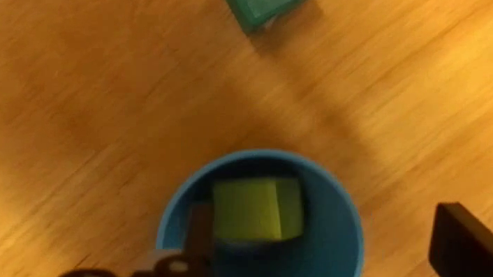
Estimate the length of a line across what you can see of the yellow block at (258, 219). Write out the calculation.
Real size ≈ 2.9 cm
Edges: (257, 177), (259, 243)
Size in the image = √((259 − 257)² + (243 − 177)²) = 66 px
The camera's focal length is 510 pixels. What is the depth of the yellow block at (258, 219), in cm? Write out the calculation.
Depth = focal length × real size ÷ size in the image = 510 × 2.9 ÷ 66 = 22.4 cm
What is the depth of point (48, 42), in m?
0.246
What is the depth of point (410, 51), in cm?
25.3
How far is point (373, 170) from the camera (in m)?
0.263
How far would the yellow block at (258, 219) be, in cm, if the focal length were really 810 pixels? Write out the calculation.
Depth = focal length × real size ÷ size in the image = 810 × 2.9 ÷ 66 = 35.6 cm
